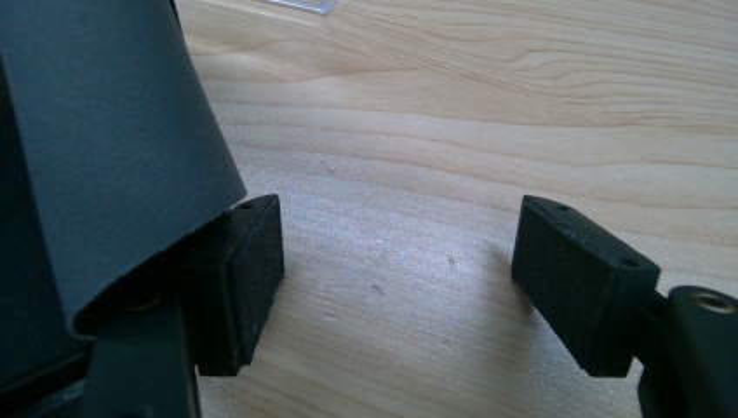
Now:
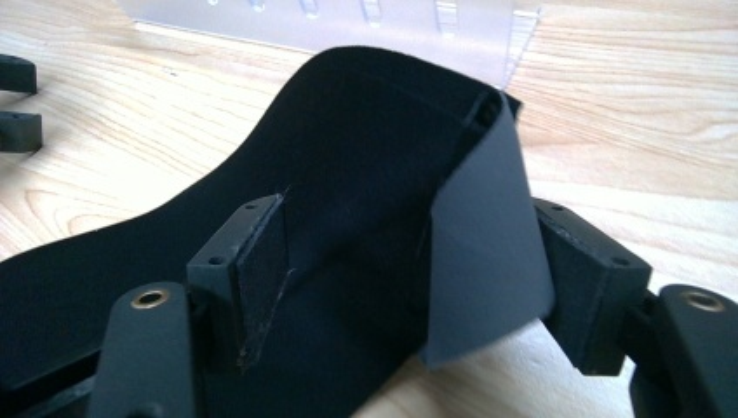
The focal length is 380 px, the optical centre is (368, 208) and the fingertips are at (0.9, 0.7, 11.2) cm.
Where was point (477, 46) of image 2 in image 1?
out of view
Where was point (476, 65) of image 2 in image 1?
out of view
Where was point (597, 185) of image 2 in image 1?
[417, 113]
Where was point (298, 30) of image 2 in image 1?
out of view
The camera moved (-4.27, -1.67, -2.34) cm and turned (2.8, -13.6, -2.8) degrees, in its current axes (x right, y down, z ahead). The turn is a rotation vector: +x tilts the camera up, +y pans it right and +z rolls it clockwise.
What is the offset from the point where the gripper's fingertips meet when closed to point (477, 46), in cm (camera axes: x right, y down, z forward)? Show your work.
Same point in image 1: out of view, so can't triangulate
Depth by eye ≈ 17.8 cm
Right of the camera = (x - centre x) × depth / focal length = (477 - 368) × 17.8 / 380 = 5.1 cm
Down from the camera = (y - centre y) × depth / focal length = (46 - 208) × 17.8 / 380 = -7.6 cm
Offset = (right, down, depth) - fingertips = (5.1, -7.6, 17.8) - (0.9, 0.7, 11.2) = (4.2, -8.3, 6.6) cm
Between the fingers? no
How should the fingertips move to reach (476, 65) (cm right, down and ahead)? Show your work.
Same point in image 1: out of view, so can't triangulate
Depth by eye ≈ 18.7 cm
Right of the camera = (x - centre x) × depth / focal length = (476 - 368) × 18.7 / 380 = 5.3 cm
Down from the camera = (y - centre y) × depth / focal length = (65 - 208) × 18.7 / 380 = -7.0 cm
Offset = (right, down, depth) - fingertips = (5.3, -7.0, 18.7) - (0.9, 0.7, 11.2) = (4.4, -7.7, 7.5) cm
Between the fingers? no
